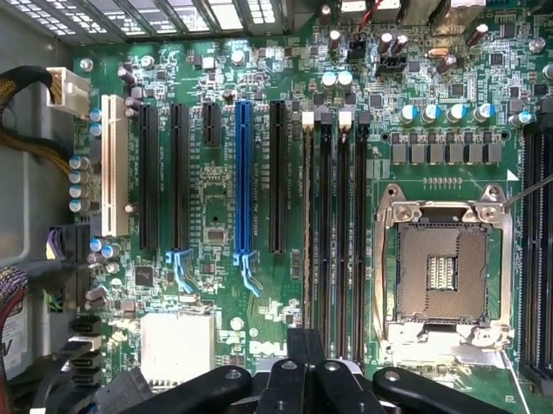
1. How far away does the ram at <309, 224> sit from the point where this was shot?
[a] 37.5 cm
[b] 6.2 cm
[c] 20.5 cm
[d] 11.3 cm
[c]
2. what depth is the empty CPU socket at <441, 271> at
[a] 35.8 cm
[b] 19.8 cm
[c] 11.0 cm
[b]
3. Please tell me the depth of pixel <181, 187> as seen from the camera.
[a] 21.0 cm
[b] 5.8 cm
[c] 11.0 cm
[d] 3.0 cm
[a]
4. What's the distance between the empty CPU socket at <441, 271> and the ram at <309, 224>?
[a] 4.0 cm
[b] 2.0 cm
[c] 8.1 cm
[c]
